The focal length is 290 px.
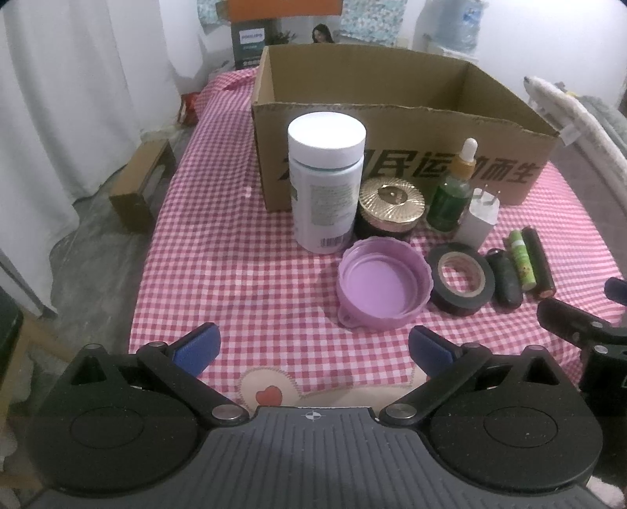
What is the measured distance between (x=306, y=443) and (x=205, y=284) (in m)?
0.190

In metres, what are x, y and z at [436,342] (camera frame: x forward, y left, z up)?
(0.105, -0.047, -0.033)

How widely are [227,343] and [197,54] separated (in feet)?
5.493

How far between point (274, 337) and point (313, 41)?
1128 millimetres

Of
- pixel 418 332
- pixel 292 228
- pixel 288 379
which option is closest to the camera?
pixel 418 332

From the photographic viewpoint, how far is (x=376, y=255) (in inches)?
8.98

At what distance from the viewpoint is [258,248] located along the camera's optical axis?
0.241m

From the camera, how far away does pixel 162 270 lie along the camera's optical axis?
0.226 m

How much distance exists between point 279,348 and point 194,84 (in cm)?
155.2

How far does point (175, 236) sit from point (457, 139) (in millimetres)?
260

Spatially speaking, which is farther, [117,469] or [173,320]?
[173,320]

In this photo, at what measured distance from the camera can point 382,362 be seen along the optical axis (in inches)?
7.25

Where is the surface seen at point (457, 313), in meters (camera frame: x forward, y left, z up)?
(0.203, -0.108, -0.043)

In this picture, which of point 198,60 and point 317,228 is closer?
point 317,228

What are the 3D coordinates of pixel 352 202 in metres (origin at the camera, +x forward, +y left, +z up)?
(0.200, -0.025, 0.038)

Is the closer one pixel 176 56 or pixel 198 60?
pixel 176 56

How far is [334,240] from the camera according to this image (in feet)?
0.739

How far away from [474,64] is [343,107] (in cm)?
29.3

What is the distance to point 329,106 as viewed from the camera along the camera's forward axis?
18.1cm

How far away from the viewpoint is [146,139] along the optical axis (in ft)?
3.778

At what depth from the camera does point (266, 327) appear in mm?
198

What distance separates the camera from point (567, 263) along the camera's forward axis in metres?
0.236

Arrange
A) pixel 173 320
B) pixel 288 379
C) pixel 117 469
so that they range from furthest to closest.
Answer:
pixel 173 320 → pixel 288 379 → pixel 117 469
